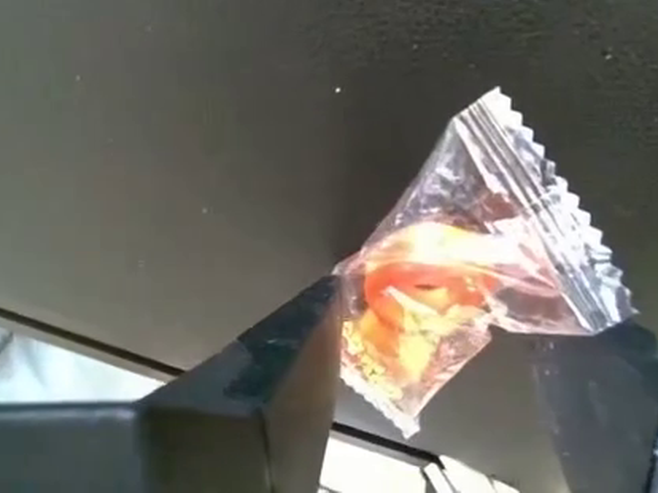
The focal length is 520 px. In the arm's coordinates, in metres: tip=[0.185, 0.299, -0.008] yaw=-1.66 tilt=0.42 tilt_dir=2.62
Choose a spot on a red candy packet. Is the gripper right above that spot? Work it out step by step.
Red candy packet: pixel (483, 255)
Where the gripper would land: (440, 295)
Offset right in the image ~ 0.007 m
Offset up in the image ~ 0.026 m
Image right, in the arm's axes = (cos(yaw), sin(yaw)) = (cos(-1.66), sin(-1.66)) = (-0.089, -0.996)
Image up, in the arm's axes = (-sin(yaw), cos(yaw)) = (0.996, -0.089)
Move = offset right * image right + offset up * image up = 0.007 * (-0.089, -0.996) + 0.026 * (0.996, -0.089) = (0.025, -0.009) m
Goal = tip + move = (0.185, 0.299) + (0.025, -0.009) = (0.210, 0.290) m
Length of the move = sqrt(0.025**2 + (-0.009)**2) = 0.027 m
Lined up (within 0.02 m)? 0.027 >= 0.02, so no
